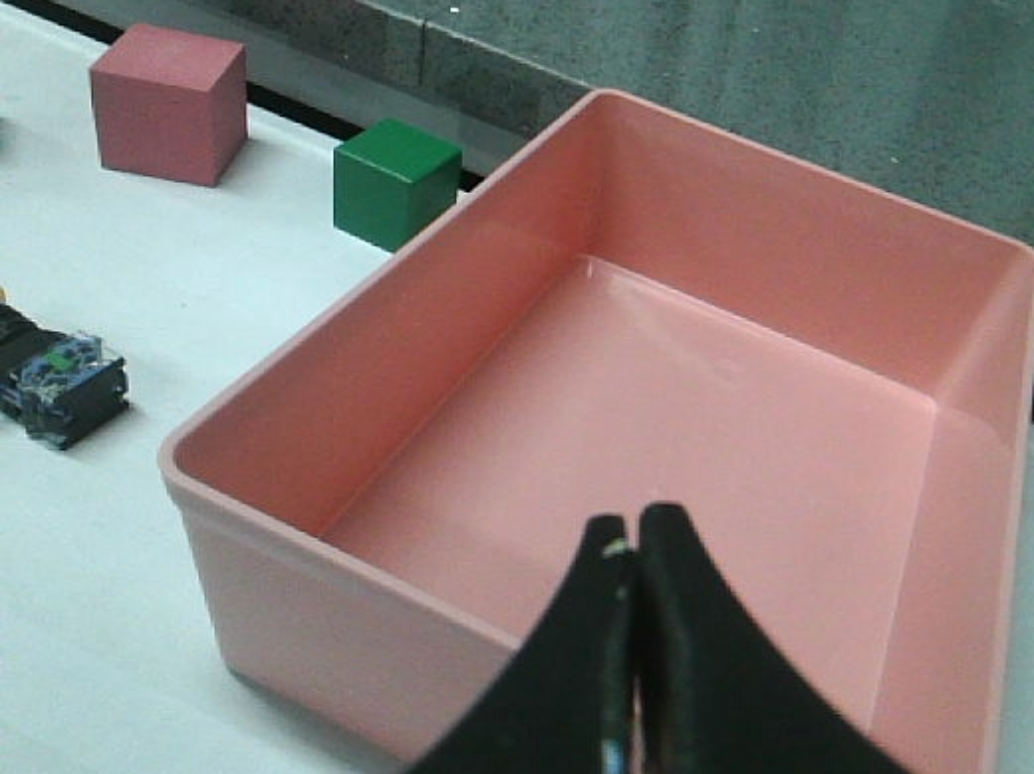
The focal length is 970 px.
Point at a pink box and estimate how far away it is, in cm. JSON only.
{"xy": [358, 649], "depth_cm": 27.2}
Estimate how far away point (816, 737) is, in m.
0.07
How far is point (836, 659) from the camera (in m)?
0.38
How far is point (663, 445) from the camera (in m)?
0.45
